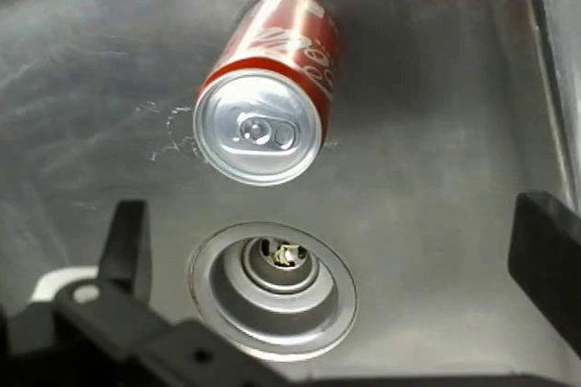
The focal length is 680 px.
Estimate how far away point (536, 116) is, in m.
0.241
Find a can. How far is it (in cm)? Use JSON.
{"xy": [266, 93], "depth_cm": 27.1}
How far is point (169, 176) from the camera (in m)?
0.433
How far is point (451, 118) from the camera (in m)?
0.364
